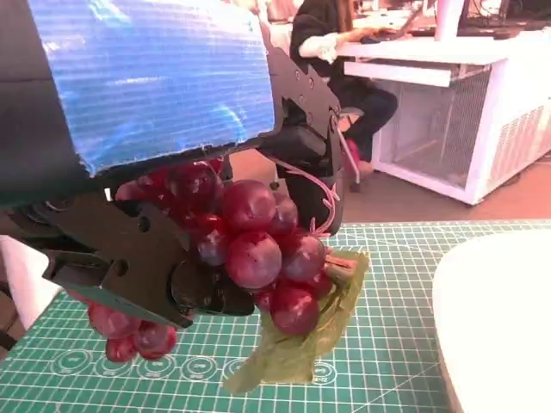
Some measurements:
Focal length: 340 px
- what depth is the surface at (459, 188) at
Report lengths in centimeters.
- Somewhere near 155.0 centimeters.
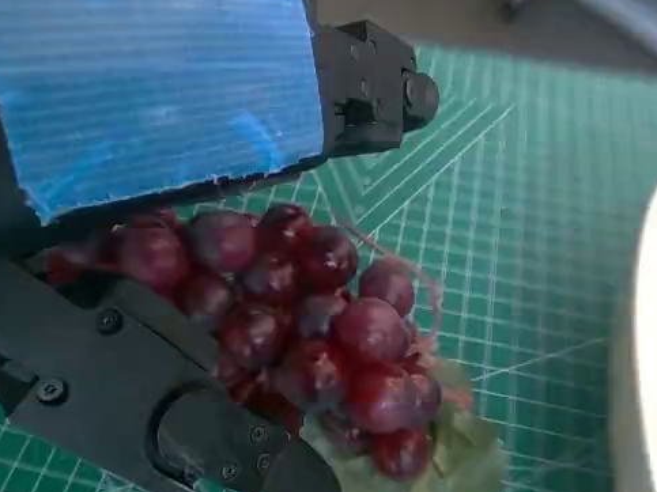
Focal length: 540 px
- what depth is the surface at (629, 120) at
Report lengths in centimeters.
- Somewhere near 28.6 centimeters.
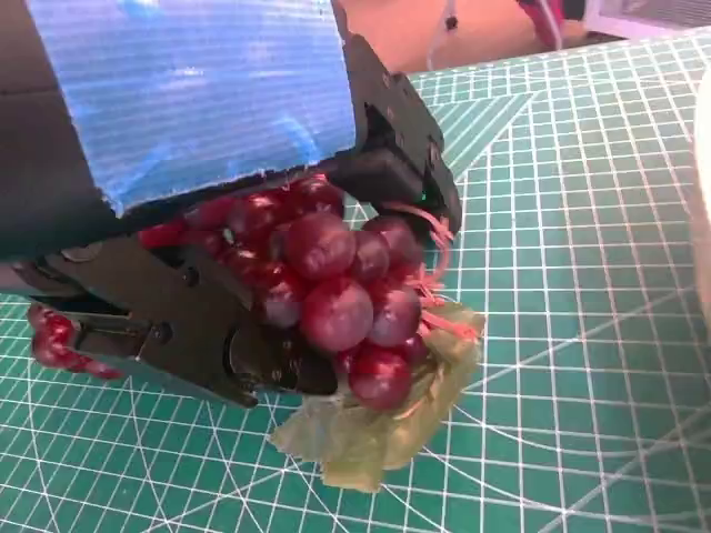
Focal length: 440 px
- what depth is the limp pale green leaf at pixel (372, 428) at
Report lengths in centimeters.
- Somewhere near 11.4 centimeters.
